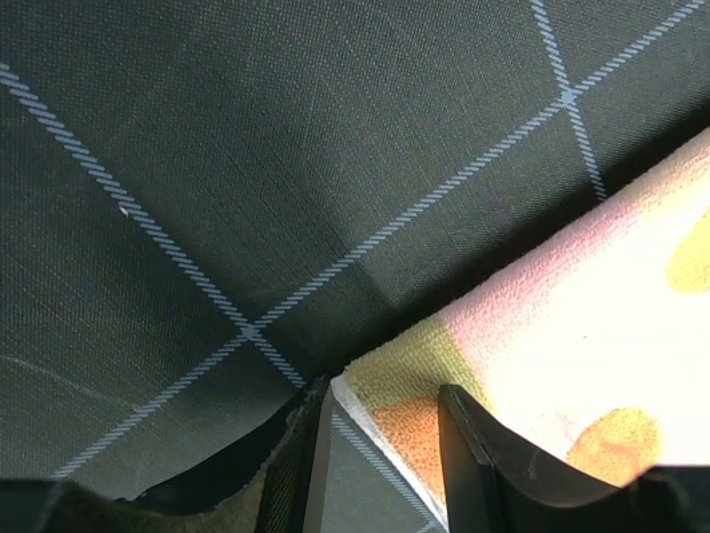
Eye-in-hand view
### Find the left/right offset of the towel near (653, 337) relative to the tips of the gripper.
Right: 9.2 centimetres

### Along the viewing direction, how far away is the towel?
17.9 centimetres

